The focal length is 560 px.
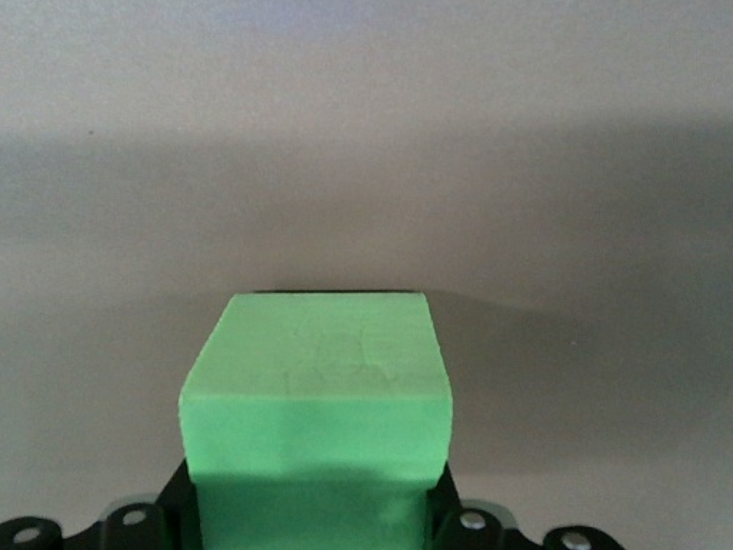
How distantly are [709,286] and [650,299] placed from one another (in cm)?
1.8

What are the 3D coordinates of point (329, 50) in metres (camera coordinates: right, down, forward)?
(-0.010, -0.060, 0.148)

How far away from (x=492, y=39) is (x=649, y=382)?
0.123 m

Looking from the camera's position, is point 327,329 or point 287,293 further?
point 287,293

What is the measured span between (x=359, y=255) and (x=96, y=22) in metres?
0.098

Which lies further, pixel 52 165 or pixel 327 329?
pixel 52 165

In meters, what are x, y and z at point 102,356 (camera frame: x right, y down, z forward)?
(-0.091, 0.028, 0.188)

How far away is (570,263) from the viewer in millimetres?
171

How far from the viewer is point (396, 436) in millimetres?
117

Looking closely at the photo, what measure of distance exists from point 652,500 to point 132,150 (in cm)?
21.8

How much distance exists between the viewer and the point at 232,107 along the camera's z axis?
15.5 cm

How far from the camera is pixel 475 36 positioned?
14.7cm

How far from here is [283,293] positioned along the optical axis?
0.170 m

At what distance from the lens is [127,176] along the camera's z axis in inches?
6.45

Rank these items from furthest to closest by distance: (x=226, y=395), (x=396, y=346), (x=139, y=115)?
1. (x=139, y=115)
2. (x=396, y=346)
3. (x=226, y=395)

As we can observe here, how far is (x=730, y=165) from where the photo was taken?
0.524 ft

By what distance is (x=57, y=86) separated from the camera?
154 mm

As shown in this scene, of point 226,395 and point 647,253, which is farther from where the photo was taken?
point 647,253

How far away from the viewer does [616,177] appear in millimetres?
161

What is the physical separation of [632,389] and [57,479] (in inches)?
8.46

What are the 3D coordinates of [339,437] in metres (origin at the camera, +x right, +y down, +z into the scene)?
(-0.006, 0.034, 0.116)

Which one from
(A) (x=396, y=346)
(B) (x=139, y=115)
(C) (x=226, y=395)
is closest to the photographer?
(C) (x=226, y=395)
